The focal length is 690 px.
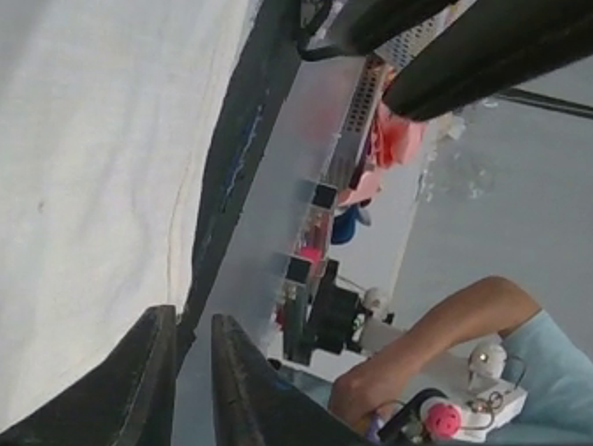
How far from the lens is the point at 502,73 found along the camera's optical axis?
0.106 metres

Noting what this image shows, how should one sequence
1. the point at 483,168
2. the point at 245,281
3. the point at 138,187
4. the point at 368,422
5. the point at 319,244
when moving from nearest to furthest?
the point at 138,187
the point at 245,281
the point at 319,244
the point at 368,422
the point at 483,168

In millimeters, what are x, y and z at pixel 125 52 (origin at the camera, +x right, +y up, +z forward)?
(-51, 51, 201)

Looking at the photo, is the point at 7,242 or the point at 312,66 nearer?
the point at 7,242

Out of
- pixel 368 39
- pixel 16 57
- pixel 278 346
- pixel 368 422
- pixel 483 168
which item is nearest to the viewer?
pixel 368 39

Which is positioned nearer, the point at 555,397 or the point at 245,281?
the point at 245,281

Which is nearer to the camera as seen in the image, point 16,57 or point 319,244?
point 16,57

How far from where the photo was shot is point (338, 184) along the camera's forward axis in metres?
1.142

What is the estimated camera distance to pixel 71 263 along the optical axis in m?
0.203

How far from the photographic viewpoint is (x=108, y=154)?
208 mm

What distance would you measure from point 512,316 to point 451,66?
1.052m

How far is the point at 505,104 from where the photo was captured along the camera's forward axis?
9.970 feet

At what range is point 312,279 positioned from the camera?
0.951 metres

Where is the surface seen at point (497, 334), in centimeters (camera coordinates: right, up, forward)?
(30.3, -17.1, 110.4)

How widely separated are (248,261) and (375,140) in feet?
2.239

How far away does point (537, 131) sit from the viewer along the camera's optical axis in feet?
9.897

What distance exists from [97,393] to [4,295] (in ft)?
0.304

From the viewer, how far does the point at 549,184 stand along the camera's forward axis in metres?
2.940

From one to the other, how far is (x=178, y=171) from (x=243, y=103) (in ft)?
0.384

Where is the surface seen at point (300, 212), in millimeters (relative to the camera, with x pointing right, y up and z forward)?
(2, 12, 802)

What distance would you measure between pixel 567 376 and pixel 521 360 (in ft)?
0.223

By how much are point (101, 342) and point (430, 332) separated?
0.882 m

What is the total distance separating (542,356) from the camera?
1091 millimetres
